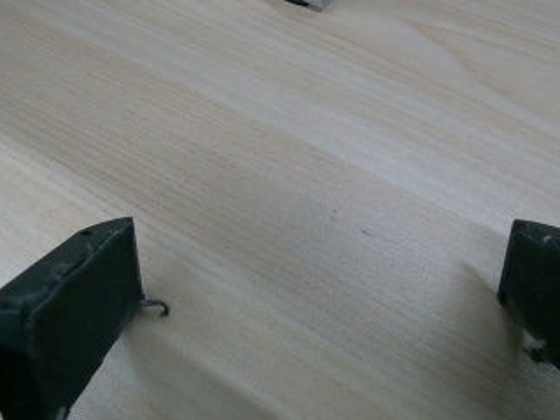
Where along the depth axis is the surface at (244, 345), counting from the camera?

Approximately 0.095 m

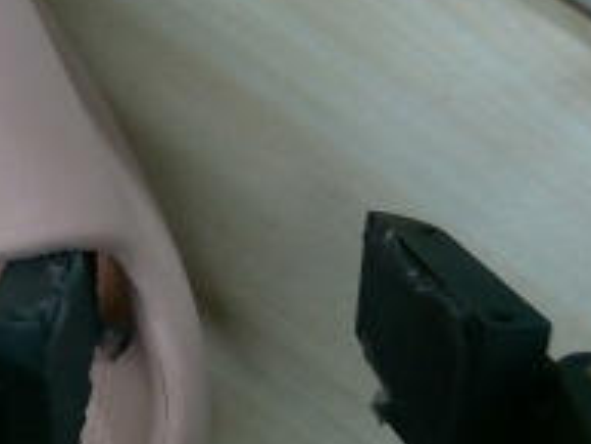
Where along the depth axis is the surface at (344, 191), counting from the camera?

Approximately 0.143 m

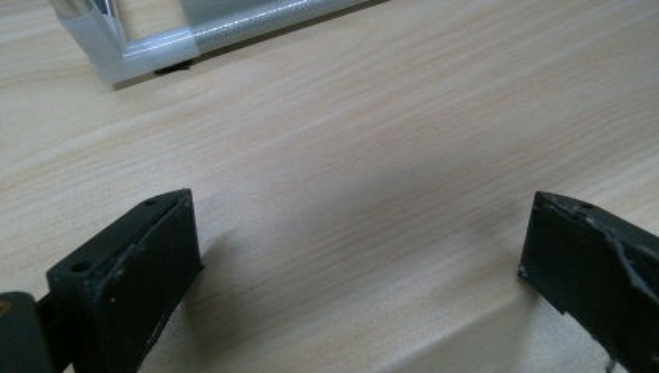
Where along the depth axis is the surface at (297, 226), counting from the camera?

Approximately 0.109 m

